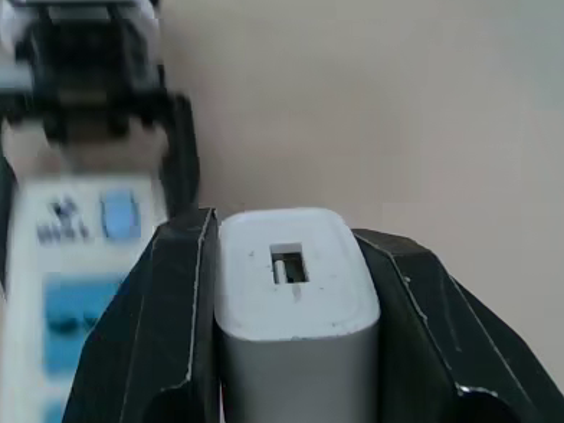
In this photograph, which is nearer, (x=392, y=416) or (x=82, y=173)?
(x=392, y=416)

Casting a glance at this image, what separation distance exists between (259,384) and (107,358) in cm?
2.2

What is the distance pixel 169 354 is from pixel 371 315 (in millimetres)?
28

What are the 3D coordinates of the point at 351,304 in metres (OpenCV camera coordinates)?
(0.009, 0.012, 0.077)

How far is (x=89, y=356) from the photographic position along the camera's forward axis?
62mm

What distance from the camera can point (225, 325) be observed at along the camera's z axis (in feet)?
0.24

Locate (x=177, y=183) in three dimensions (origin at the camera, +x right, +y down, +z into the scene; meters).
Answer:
(-0.043, -0.012, 0.231)

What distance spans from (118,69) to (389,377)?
0.600ft

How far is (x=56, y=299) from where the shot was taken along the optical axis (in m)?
0.19

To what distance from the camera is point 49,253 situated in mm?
201

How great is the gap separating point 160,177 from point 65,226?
4.5 cm

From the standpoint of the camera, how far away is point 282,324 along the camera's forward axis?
74 millimetres

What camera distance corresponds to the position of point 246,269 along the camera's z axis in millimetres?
82

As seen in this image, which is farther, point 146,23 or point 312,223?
point 146,23

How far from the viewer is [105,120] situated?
23.0cm

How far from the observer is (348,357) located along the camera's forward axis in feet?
0.24

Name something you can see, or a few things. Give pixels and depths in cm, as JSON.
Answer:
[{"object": "white charger", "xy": [294, 299], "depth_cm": 7.8}, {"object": "strip", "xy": [64, 330], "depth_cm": 18.8}]

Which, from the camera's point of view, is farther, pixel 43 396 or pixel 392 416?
pixel 43 396
